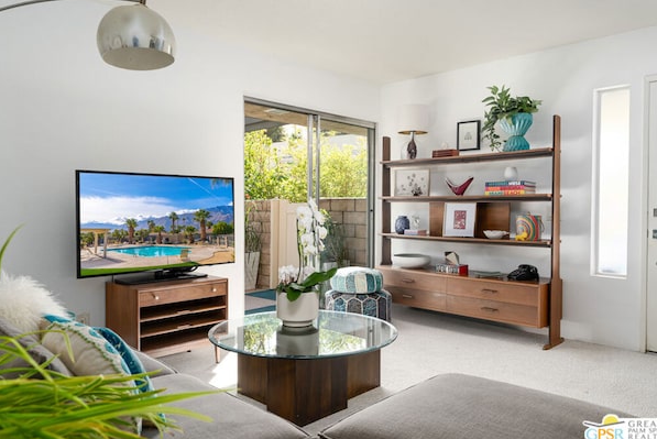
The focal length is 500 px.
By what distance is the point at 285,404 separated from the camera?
2561 millimetres

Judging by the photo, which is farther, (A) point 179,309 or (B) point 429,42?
(B) point 429,42

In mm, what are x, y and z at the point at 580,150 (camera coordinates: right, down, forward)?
(2128, -585, 4212)

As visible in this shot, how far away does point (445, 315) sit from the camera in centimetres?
511

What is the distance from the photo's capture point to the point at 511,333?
4.46m

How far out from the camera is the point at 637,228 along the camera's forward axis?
3921 millimetres

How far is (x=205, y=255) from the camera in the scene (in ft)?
12.8

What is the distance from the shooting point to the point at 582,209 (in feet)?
13.8

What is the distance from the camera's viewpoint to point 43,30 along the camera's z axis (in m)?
3.31

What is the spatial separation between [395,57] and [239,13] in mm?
1645

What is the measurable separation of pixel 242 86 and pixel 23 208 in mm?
2021

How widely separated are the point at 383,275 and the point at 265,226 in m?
1.33

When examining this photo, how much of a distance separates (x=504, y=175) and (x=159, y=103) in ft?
9.98

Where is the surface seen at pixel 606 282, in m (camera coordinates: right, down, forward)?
(2.28, 0.51, 4.08)

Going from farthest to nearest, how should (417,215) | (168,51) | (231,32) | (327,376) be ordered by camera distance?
(417,215) → (231,32) → (327,376) → (168,51)

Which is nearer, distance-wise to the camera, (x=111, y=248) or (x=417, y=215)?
(x=111, y=248)

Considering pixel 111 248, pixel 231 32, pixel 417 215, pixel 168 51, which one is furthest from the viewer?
pixel 417 215

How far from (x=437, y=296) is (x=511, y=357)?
972 millimetres

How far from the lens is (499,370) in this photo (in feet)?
11.3

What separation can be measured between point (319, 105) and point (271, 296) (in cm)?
214

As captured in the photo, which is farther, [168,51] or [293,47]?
[293,47]

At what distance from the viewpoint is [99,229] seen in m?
3.31

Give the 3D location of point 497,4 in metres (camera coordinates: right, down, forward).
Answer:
(1.18, -1.50, 3.48)
